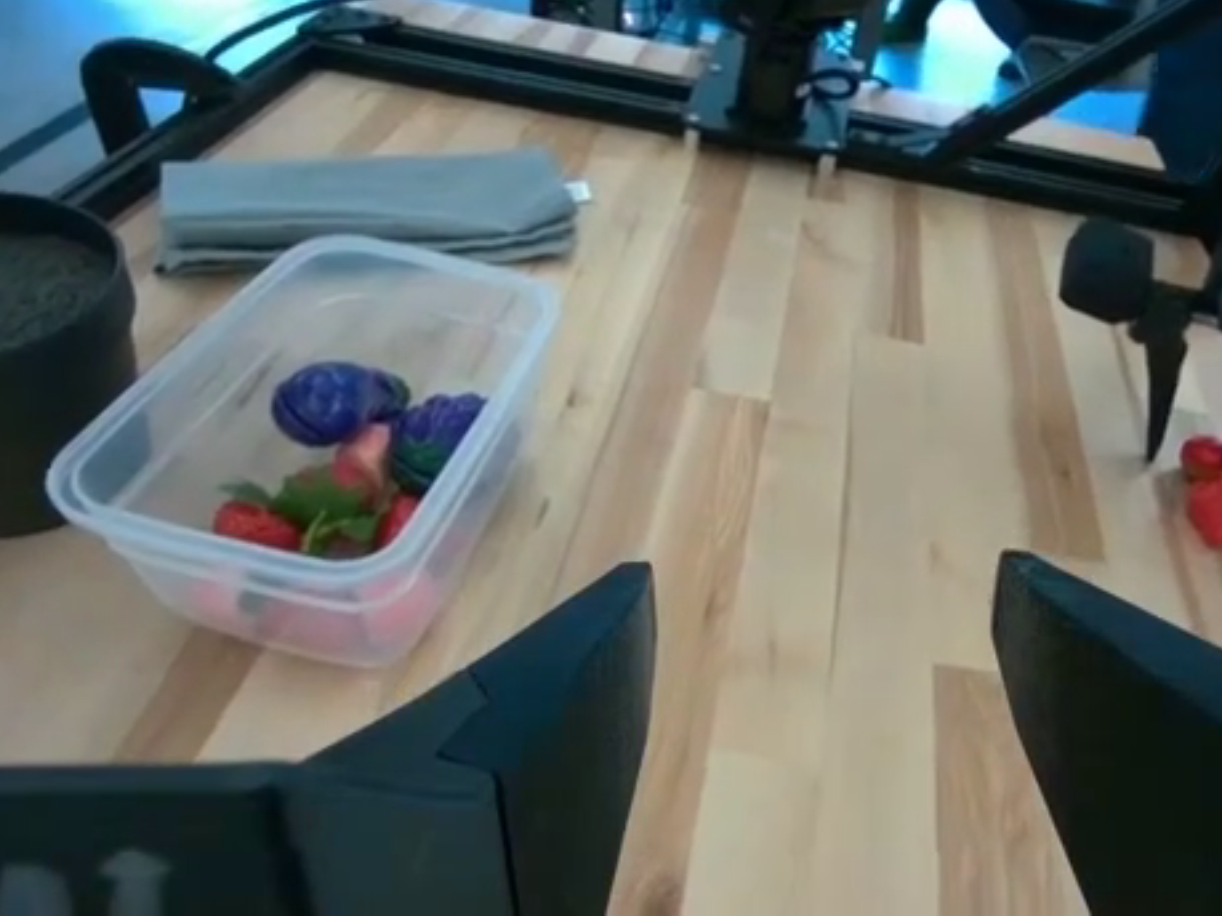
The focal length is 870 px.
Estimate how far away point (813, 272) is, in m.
0.575
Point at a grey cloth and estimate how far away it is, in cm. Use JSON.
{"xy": [475, 206], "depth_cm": 55.0}
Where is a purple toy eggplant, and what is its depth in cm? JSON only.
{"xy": [432, 427], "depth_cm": 35.8}
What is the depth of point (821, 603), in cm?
38.3
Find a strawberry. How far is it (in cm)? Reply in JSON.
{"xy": [1220, 499], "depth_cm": 43.6}
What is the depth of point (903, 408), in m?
0.487
